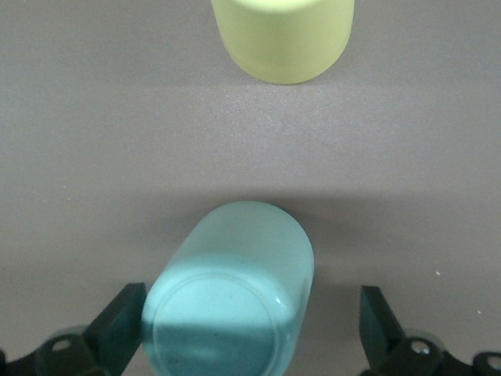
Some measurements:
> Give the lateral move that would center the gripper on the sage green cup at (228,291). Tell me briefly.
Around 0.7 cm to the left.
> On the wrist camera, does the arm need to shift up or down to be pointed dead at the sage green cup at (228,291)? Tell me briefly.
Shift up, then it points at the sage green cup at (228,291).
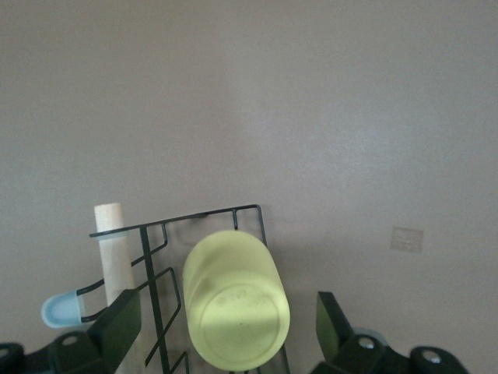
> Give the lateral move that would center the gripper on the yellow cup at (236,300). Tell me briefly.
Around 0.3 cm to the right.
